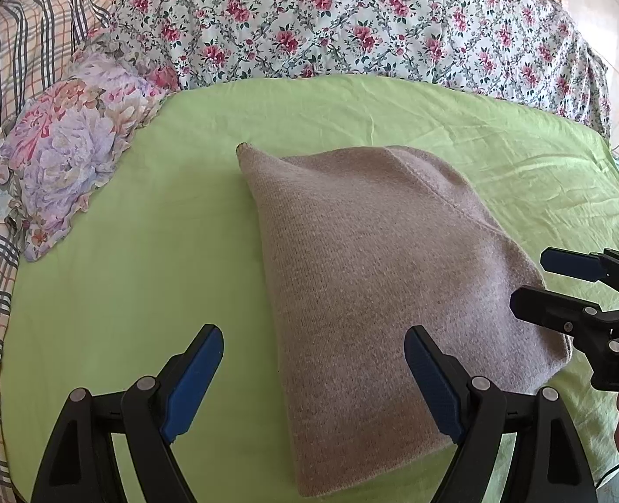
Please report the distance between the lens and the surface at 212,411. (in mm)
159
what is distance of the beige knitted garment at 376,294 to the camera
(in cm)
15.7
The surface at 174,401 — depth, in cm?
6.5
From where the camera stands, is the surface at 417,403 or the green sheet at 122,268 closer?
surface at 417,403
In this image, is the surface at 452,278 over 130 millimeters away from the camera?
Yep.
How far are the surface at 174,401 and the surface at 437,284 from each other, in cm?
16.2
